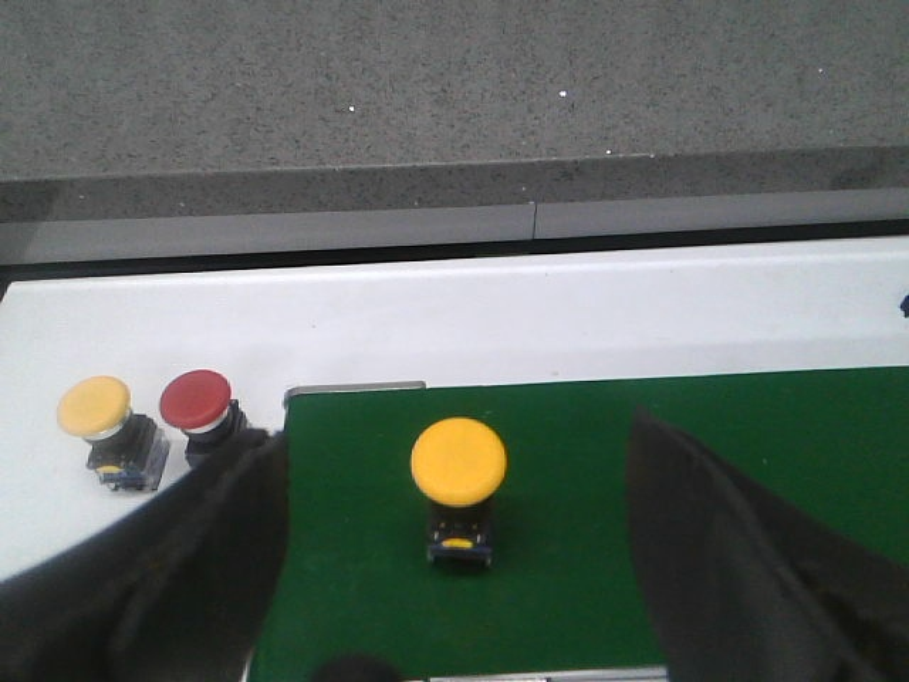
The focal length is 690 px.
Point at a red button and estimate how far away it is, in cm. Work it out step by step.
Location: (196, 397)
Endpoints: (161, 399), (229, 399)
Size in the image = 229 - 161 = 68 px
Real size ≈ 3.7 cm
Depth = focal length * real size / size in the image = 690 * 3.7 / 68 = 37.5 cm
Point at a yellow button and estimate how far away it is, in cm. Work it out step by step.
Location: (459, 462)
Endpoints: (411, 462), (506, 462)
Size in the image = 506 - 411 = 95 px
Real size ≈ 4.0 cm
Depth = focal length * real size / size in the image = 690 * 4.0 / 95 = 29.1 cm
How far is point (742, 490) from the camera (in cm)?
8.8
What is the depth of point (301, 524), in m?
0.342
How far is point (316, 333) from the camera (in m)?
0.510
